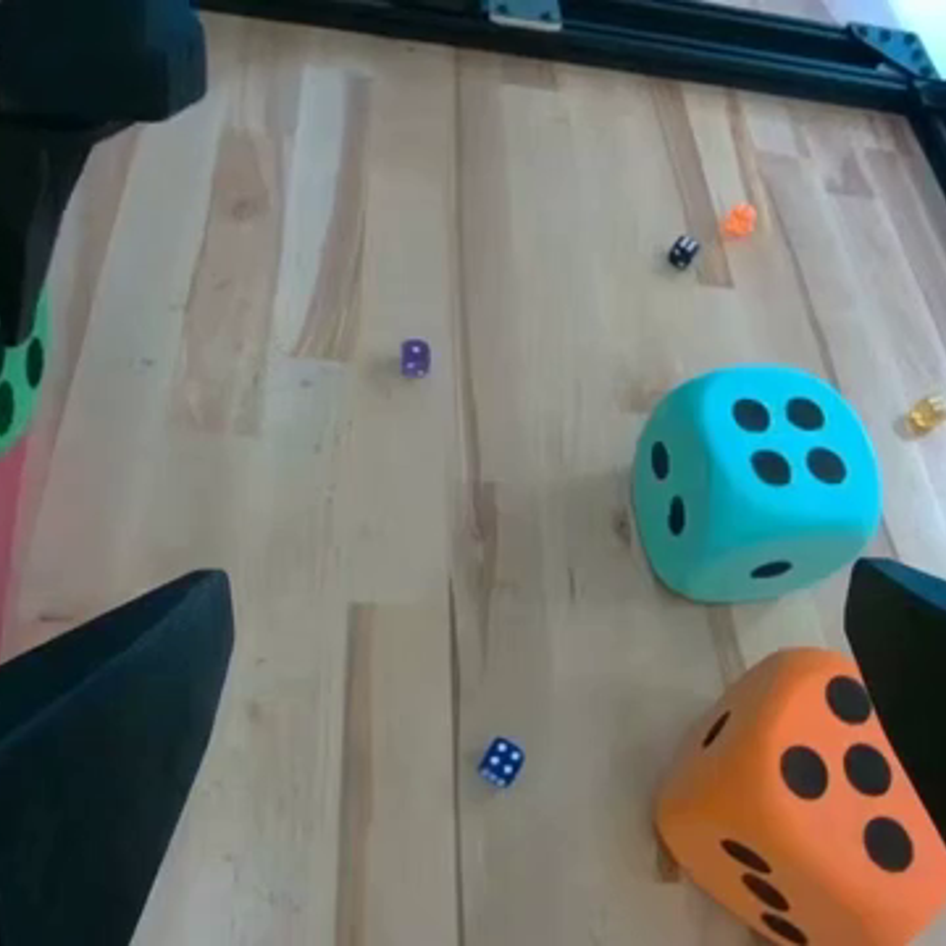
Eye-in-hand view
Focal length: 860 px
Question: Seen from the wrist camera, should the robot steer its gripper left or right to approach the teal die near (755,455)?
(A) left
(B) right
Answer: (B) right

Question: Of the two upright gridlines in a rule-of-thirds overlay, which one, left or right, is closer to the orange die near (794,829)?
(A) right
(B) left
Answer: (A) right

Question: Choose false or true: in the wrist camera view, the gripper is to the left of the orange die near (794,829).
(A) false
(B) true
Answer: (B) true

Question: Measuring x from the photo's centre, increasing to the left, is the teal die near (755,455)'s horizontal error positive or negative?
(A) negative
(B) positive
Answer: (A) negative

